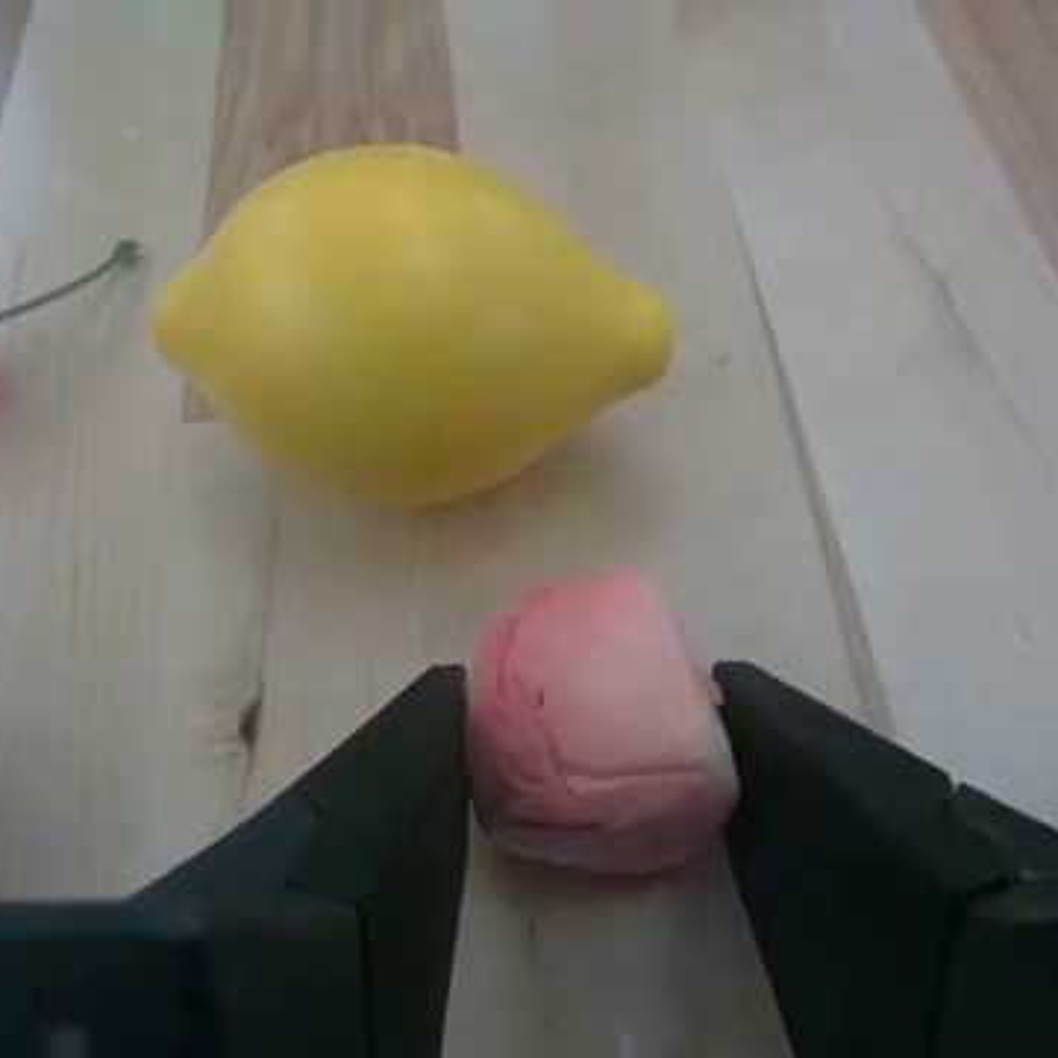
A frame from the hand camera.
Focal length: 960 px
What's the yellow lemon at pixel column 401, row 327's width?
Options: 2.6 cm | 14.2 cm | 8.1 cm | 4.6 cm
4.6 cm
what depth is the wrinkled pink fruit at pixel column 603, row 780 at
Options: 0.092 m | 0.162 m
0.092 m
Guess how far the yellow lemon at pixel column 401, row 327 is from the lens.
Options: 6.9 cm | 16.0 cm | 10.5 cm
10.5 cm
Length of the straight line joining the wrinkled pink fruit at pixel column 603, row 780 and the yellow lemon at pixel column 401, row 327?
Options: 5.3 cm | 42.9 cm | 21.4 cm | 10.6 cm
5.3 cm
